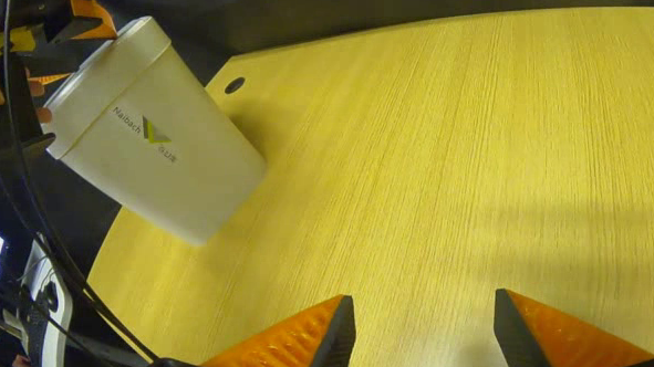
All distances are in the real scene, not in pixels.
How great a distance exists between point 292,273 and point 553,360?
1.069 ft

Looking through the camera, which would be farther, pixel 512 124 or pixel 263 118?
pixel 263 118

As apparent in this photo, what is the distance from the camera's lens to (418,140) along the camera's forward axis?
0.40 metres

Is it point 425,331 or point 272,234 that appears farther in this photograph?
point 272,234

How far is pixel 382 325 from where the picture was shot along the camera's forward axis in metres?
0.30

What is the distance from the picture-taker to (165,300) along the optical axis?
48.0 cm

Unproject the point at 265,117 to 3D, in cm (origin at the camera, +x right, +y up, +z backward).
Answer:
(-11.1, 12.4, -60.3)

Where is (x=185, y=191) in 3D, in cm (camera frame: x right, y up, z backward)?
(-18.8, -1.7, -44.4)

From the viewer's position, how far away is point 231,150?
460mm

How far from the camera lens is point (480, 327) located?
0.25 meters

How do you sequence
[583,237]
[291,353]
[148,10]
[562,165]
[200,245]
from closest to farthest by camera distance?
1. [291,353]
2. [583,237]
3. [562,165]
4. [200,245]
5. [148,10]

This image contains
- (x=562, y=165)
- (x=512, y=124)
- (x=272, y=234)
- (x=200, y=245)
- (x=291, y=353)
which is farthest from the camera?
(x=200, y=245)

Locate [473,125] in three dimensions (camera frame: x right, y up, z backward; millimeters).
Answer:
(166, 74, -377)

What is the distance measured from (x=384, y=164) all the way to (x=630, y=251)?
0.927 feet

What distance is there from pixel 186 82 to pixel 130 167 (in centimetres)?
13.3

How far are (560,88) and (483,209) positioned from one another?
0.20m

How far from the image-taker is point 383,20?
58.1 cm

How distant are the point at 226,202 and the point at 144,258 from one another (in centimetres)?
24.3

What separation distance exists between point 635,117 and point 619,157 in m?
0.07

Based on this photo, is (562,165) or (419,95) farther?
(419,95)

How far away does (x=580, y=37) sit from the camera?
365 millimetres

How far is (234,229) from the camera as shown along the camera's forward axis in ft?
1.57

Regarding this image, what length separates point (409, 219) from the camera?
1.148 feet
